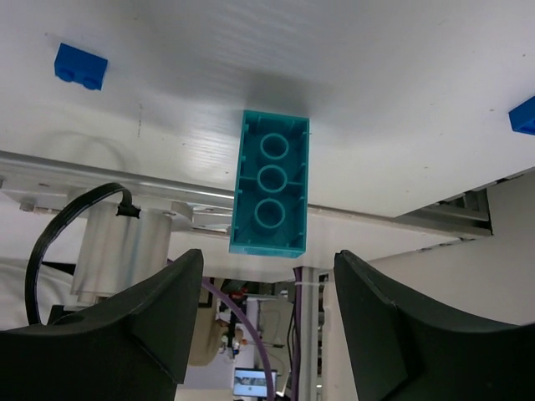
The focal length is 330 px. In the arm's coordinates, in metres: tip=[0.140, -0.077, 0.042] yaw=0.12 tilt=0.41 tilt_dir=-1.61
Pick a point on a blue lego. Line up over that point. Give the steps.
Blue lego: pixel (272, 175)
Going straight down, the gripper lands at: (267, 252)
Offset right in the image ≈ 0.001 m
Offset up in the image ≈ 0.013 m
Image right, in the arm's axes = (cos(yaw), sin(yaw)) = (cos(0.12), sin(0.12)) = (0.993, 0.120)
Image up, in the arm's axes = (-sin(yaw), cos(yaw)) = (-0.120, 0.993)
Move = offset right × image right + offset up × image up = 0.001 × (0.993, 0.120) + 0.013 × (-0.120, 0.993) = (-0.001, 0.013) m
Goal = tip + move = (0.140, -0.077) + (-0.001, 0.013) = (0.139, -0.064) m
Distance to move = √((-0.001)² + 0.013²) = 0.013 m
Already lined up (within 0.02 m)? 0.013 < 0.02, so yes
